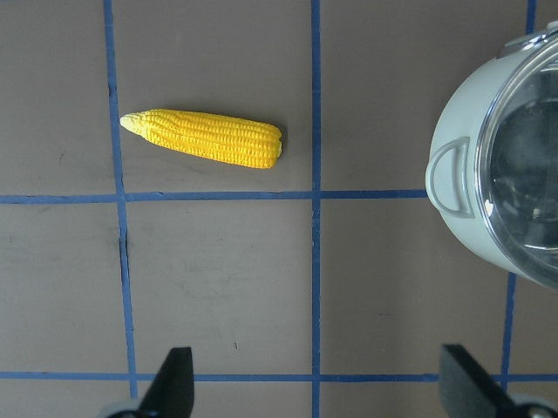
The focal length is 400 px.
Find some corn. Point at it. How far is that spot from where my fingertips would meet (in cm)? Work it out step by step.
Where the fingertips would meet: at (312, 355), depth: about 16.0 cm
Corn: at (205, 138), depth: about 43.5 cm
Ahead = object depth - fingertip depth = 43.5 - 16.0 = 27.5 cm
Right of the fingertips: about -9.5 cm
Down from the fingertips: about -13.4 cm
Total distance = sqrt(ahead^2 + right^2 + down^2) = sqrt(27.5^2 + (-9.5)^2 + (-13.4)^2) = 32.0 cm
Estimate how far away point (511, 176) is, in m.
0.43
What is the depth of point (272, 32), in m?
0.46
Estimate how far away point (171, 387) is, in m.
0.12
